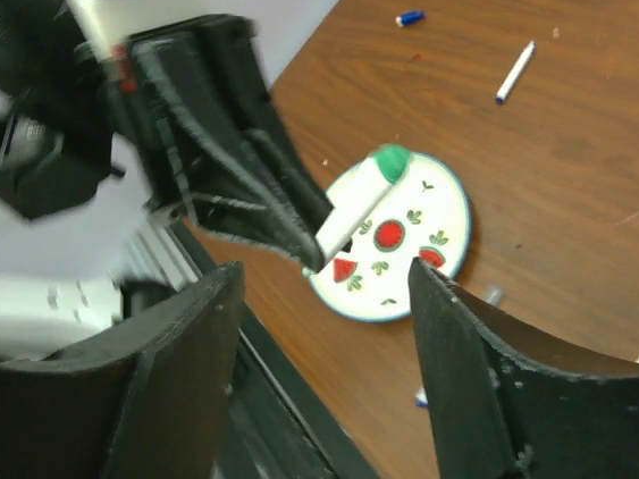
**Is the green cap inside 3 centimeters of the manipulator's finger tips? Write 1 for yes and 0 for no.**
0

